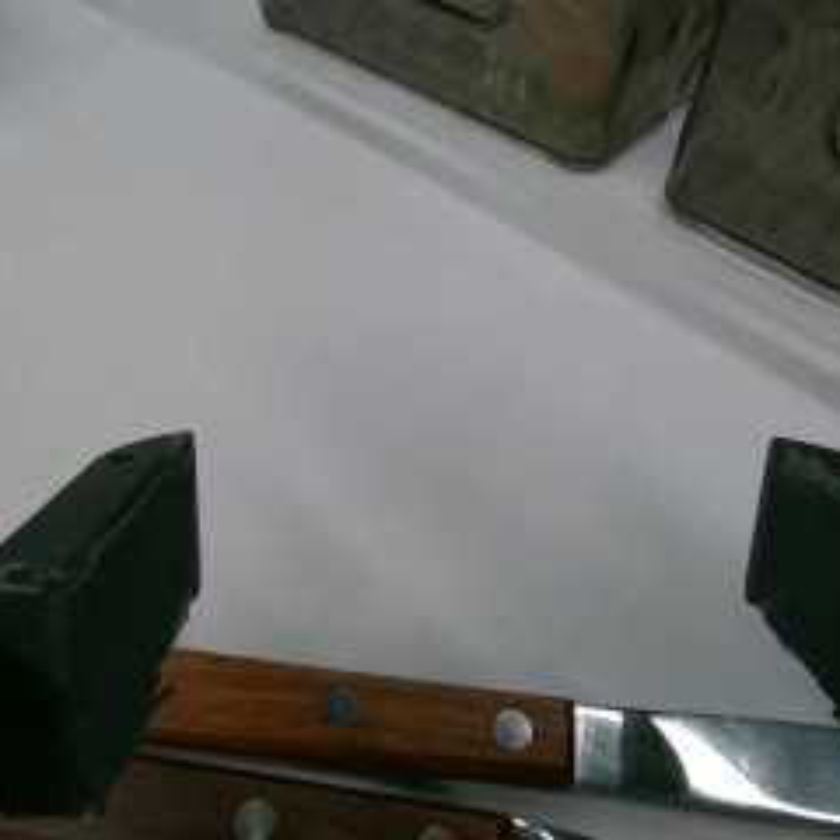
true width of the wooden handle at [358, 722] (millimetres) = 14
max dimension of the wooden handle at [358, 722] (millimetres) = 63
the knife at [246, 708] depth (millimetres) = 119
